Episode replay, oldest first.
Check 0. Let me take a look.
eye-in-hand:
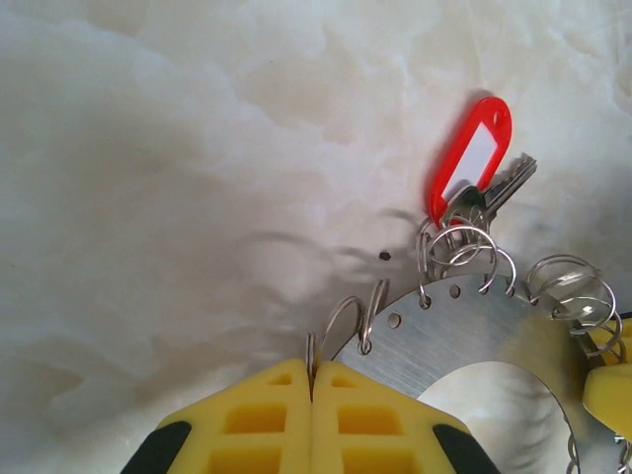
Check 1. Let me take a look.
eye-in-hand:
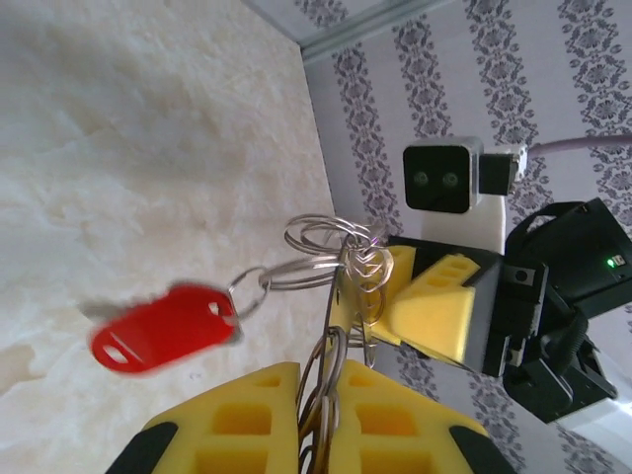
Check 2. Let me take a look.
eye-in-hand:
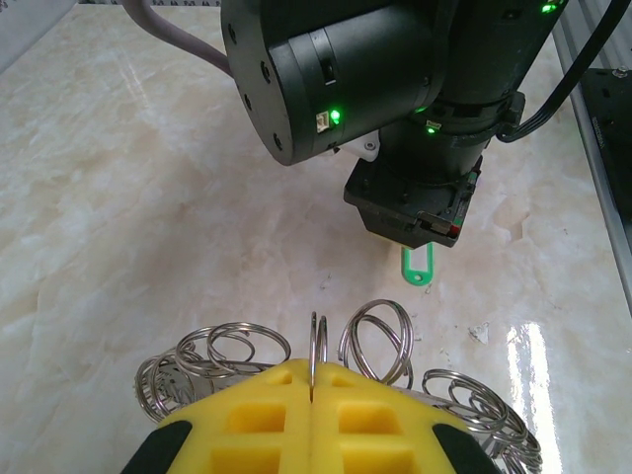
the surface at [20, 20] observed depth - 57.4 centimeters.
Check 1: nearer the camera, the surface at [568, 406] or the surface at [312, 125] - The surface at [568, 406].
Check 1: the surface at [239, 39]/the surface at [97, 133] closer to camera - The surface at [97, 133].
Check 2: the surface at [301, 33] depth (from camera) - 10.8 centimeters.
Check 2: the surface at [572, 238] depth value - 30.6 centimeters.
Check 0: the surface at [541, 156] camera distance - 14.6 centimeters.
